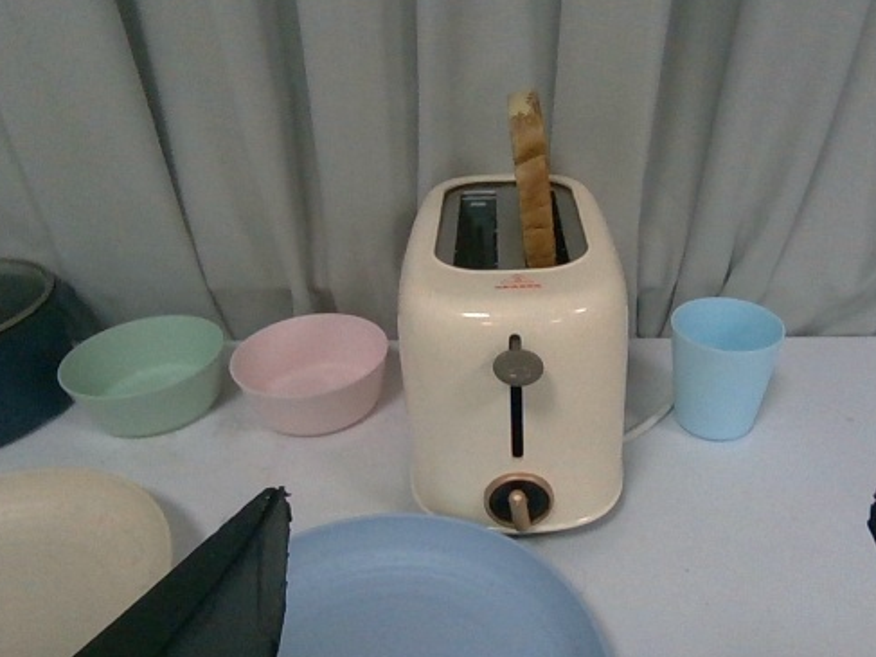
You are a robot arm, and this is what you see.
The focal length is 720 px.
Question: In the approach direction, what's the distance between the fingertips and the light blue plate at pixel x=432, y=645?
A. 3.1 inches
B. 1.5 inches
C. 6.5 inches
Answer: C. 6.5 inches

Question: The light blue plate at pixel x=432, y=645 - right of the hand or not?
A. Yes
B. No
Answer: B. No

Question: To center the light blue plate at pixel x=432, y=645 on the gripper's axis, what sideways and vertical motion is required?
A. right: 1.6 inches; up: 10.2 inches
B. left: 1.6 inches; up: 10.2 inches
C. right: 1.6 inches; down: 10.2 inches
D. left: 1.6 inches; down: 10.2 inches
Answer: D. left: 1.6 inches; down: 10.2 inches

